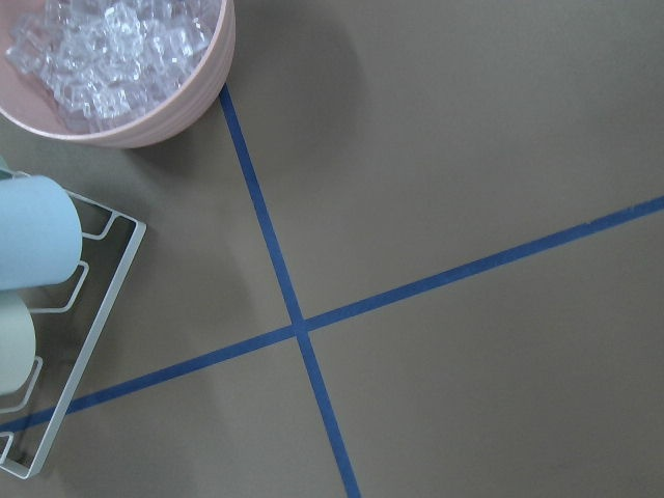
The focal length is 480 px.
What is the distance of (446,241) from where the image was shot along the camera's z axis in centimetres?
37.4

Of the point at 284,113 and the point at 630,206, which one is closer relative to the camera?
the point at 630,206

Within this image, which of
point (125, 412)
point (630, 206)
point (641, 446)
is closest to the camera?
point (641, 446)

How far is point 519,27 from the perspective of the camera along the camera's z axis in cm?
38.9

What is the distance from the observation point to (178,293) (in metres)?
0.398

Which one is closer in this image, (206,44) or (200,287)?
(206,44)

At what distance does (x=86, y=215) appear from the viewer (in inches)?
16.23

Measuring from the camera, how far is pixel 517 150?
376mm

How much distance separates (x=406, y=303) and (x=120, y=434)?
0.252 meters

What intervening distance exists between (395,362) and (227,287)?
0.147 metres

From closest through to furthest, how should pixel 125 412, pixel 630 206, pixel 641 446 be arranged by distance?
1. pixel 641 446
2. pixel 630 206
3. pixel 125 412

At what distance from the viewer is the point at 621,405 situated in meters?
0.341

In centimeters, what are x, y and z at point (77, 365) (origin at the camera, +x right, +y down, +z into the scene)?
(-20.7, 9.2, 39.1)

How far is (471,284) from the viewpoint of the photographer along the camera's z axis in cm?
36.7

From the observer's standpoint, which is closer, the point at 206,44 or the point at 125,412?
the point at 206,44

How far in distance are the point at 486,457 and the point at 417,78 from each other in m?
0.297

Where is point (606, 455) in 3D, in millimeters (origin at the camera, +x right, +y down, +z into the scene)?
(193, 144, 338)

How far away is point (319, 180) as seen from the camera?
395 millimetres

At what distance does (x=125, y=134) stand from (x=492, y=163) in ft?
0.886

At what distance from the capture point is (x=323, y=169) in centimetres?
39.6

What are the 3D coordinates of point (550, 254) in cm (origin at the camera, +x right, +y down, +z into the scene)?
(16.3, 0.2, 36.2)

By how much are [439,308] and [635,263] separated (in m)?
0.146

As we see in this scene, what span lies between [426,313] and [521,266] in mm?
79
